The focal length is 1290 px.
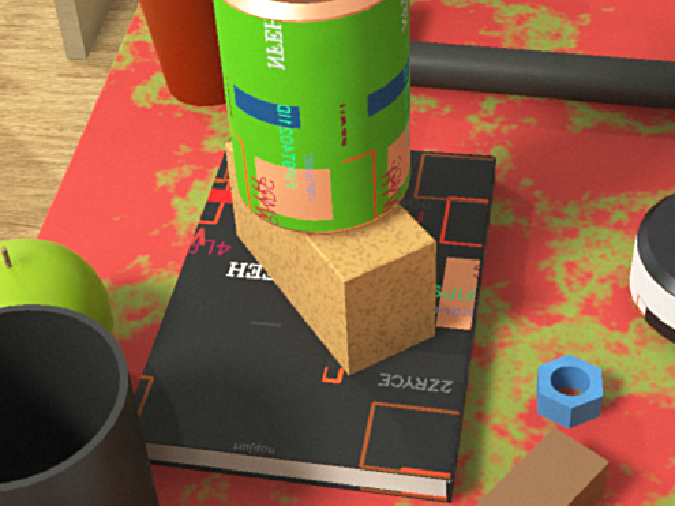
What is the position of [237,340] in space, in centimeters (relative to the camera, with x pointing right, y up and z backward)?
(-4.4, -3.8, -56.6)

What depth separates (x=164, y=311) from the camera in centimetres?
60.3

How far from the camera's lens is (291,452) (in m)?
0.521

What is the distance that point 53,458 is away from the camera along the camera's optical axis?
535 mm

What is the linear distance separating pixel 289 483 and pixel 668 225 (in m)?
0.203

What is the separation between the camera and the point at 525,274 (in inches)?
24.04

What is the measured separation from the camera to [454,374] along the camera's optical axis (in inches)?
21.54

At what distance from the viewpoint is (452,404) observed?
1.757 feet

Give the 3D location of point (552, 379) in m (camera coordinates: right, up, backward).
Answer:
(0.091, -0.054, -0.553)

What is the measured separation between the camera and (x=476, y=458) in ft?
1.753

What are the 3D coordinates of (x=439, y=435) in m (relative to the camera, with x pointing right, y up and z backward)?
(0.041, -0.074, -0.524)

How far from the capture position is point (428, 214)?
2.037 ft

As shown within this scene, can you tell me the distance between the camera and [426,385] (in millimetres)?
543
